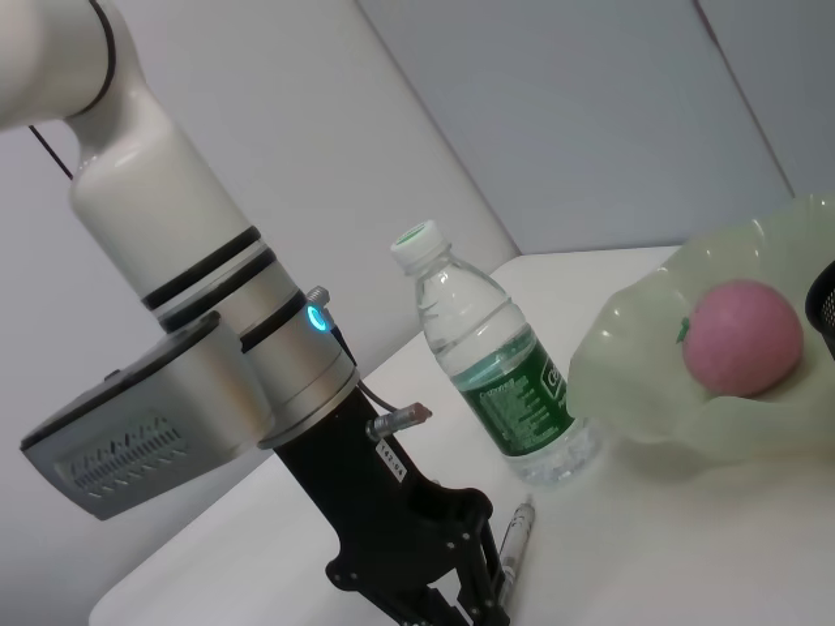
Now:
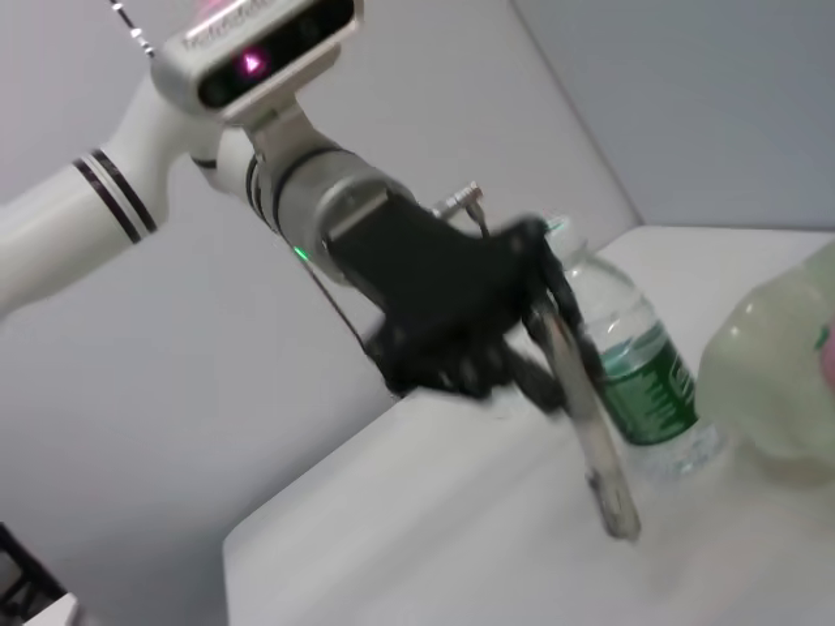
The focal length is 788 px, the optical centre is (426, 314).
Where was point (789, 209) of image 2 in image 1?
[651, 224]
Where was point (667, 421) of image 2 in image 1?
[541, 426]
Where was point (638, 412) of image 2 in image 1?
[512, 419]
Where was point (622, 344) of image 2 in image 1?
[494, 353]
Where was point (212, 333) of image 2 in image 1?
[71, 383]
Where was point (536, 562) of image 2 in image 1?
hidden
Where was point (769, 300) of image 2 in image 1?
[632, 302]
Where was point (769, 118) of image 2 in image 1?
[623, 135]
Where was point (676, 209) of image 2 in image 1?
[548, 234]
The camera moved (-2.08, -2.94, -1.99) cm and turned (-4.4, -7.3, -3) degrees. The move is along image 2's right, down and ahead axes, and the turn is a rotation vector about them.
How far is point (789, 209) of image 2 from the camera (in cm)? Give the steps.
Same point in image 1: (651, 224)
Lens distortion: small
Corrected for the turn = (651, 224) rotated by (4.4, 7.3, 3) degrees = (774, 172)
Shift in y = 172 - 209 = -37 px
Pixels from centre = 172 - 314 = -142 px
Depth = (focal length × move down - pixels from centre × move ahead) / shift = (788 × (-2.94) - (-142) × (-1.99)) / (-37) = (-2316.72 - 282.58) / (-37) = -2599.3 / (-37) = 70.3 cm
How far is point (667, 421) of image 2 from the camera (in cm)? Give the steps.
Same point in image 1: (541, 426)
Lens distortion: small
Corrected for the turn = (541, 426) rotated by (4.4, 7.3, 3) degrees = (640, 376)
Shift in y = 376 - 421 = -45 px
Pixels from centre = 376 - 314 = 62 px
Depth = (focal length × move down - pixels from centre × move ahead) / shift = (788 × (-2.94) - 62 × (-1.99)) / (-45) = (-2316.72 - (-123.38)) / (-45) = -2193.34 / (-45) = 48.7 cm
